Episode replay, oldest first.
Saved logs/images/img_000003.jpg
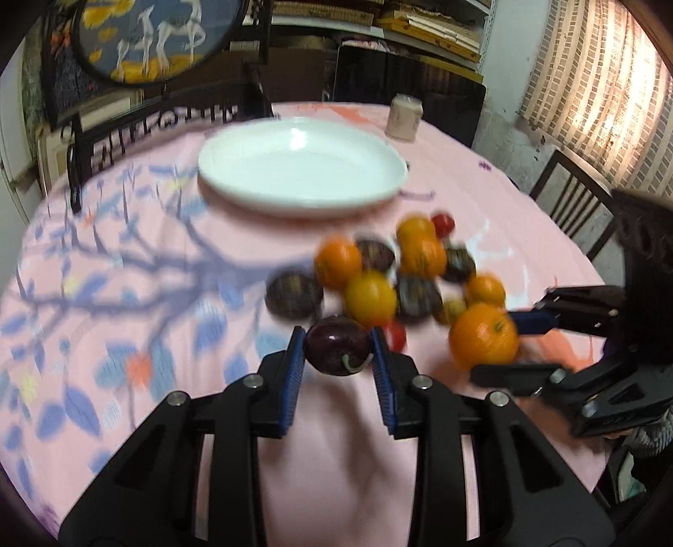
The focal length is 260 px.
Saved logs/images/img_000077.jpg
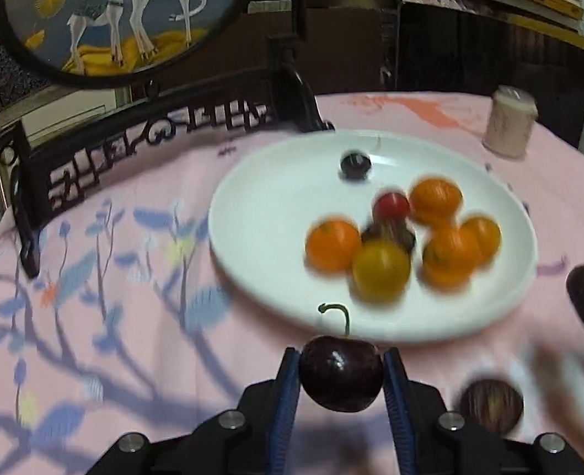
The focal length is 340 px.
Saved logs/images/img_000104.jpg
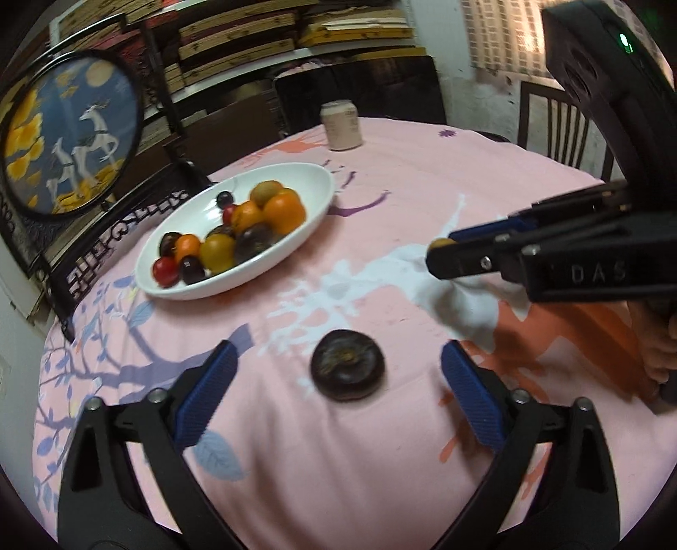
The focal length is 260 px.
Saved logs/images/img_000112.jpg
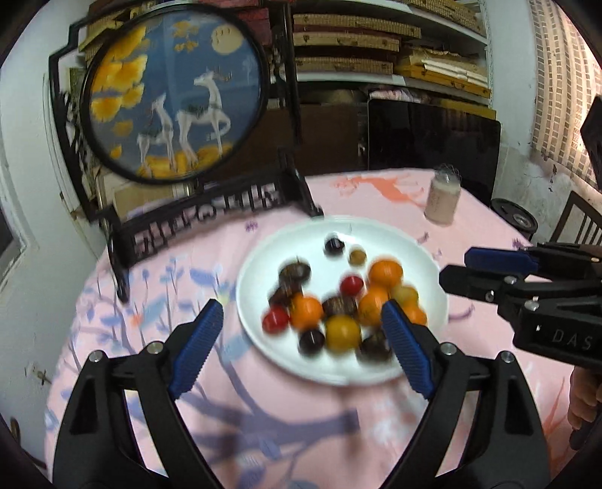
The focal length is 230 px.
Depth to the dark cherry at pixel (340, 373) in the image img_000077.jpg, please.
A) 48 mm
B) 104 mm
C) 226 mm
B

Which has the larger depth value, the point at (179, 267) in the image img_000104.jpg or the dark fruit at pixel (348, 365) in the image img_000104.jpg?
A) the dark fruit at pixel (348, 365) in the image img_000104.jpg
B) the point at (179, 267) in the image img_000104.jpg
B

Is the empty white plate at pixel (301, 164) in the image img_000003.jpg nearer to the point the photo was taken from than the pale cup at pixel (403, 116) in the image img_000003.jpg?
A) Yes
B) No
A

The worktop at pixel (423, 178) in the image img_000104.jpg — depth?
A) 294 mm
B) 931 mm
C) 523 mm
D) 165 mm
A

